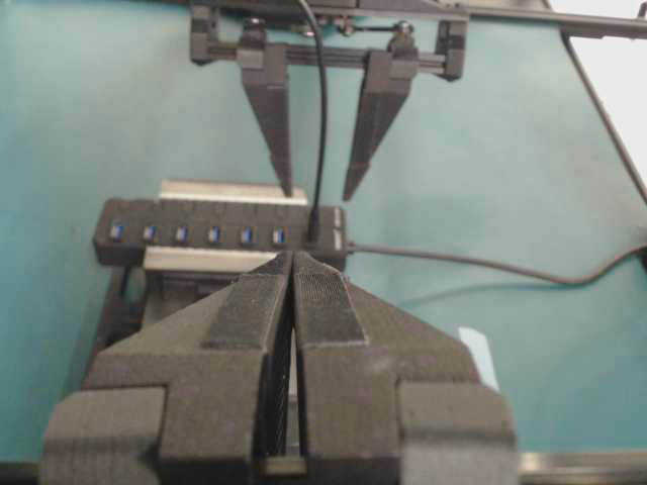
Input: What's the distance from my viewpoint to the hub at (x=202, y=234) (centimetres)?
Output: 35.4 cm.
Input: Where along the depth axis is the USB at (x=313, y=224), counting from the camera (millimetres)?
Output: 363 mm.
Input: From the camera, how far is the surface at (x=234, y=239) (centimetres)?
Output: 35.4 cm.
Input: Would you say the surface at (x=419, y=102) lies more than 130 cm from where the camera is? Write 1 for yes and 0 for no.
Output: 0
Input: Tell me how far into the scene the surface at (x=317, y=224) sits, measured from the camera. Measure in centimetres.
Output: 36.5 cm.
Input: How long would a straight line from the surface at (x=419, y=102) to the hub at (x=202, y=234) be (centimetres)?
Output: 26.7 cm.
